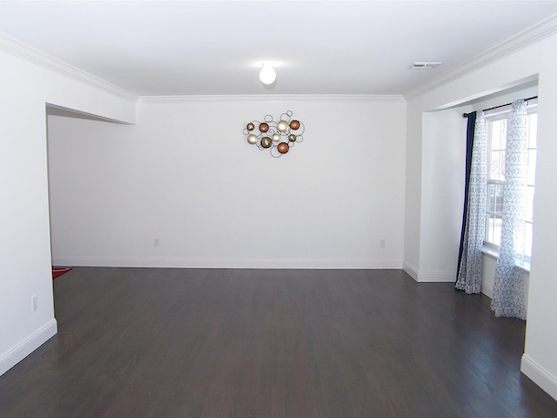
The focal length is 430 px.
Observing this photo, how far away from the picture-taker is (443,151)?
5.41m

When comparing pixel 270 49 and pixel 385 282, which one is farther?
pixel 385 282

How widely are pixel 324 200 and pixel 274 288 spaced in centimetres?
158

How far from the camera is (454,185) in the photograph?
17.9ft

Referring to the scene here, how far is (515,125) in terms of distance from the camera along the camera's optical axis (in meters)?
4.17

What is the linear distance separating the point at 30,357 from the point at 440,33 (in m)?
3.99

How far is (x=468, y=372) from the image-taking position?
10.5ft

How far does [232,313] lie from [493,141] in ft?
11.8

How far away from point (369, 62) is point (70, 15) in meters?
2.50

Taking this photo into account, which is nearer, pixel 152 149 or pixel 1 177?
pixel 1 177

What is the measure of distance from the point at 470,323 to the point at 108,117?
456 cm

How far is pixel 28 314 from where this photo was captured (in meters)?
3.53

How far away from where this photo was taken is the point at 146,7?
2.57 meters

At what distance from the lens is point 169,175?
6.19 m

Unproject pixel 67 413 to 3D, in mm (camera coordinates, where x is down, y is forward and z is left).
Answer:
(1272, 2690, 1309)

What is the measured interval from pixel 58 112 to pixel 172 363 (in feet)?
14.3

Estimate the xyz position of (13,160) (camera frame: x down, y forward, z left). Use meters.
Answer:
(-0.37, 3.31, 2.02)

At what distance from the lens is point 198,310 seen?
14.9 ft

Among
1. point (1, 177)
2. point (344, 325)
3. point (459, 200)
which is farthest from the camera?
point (459, 200)

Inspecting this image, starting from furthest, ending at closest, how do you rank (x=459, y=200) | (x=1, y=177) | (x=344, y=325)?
(x=459, y=200) → (x=344, y=325) → (x=1, y=177)

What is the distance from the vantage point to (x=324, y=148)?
20.1 ft

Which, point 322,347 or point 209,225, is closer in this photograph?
point 322,347

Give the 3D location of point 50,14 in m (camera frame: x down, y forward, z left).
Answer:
(-1.21, 2.70, 1.42)
